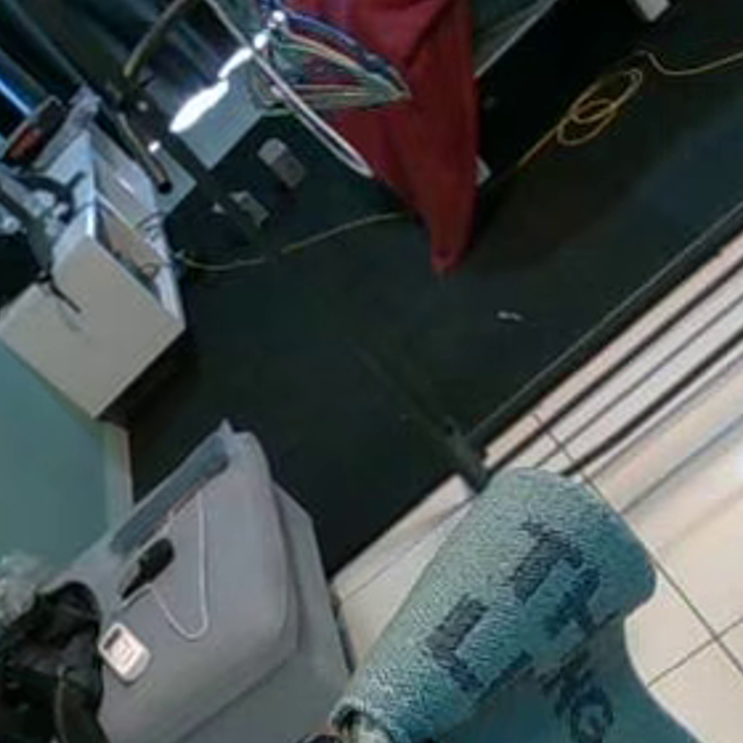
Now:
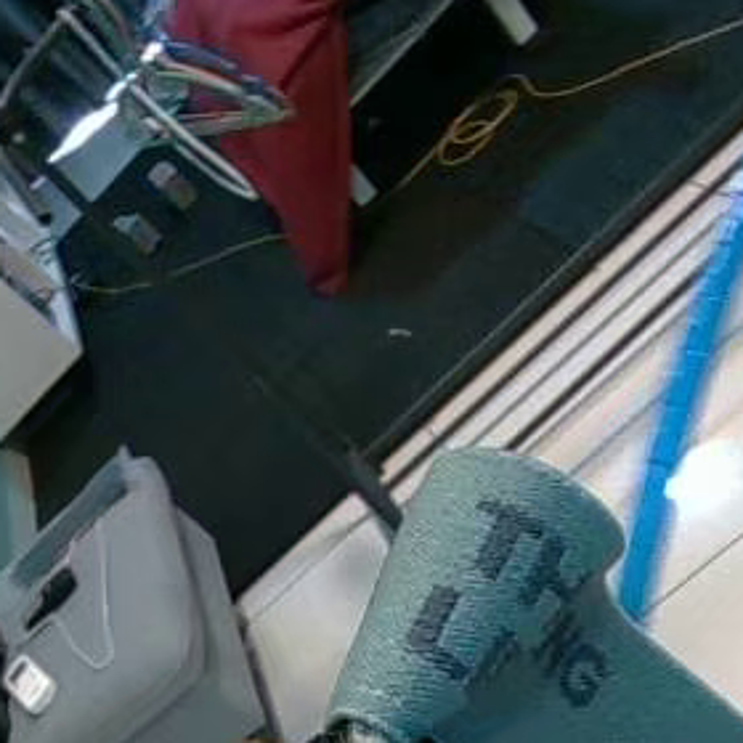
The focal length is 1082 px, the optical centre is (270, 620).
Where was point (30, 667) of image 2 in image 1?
[125, 635]
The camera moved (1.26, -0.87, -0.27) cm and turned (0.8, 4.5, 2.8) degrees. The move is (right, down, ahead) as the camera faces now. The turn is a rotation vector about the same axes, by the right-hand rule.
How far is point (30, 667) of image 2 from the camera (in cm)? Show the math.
Same point in image 1: (125, 635)
Lens distortion: small
Corrected for the turn = (125, 635) rotated by (-0.8, -4.5, -2.8) degrees = (39, 660)
Disparity in x = 39 − 30 = 9 px, too small to triangulate
Estimated depth ≈ 133.9 cm
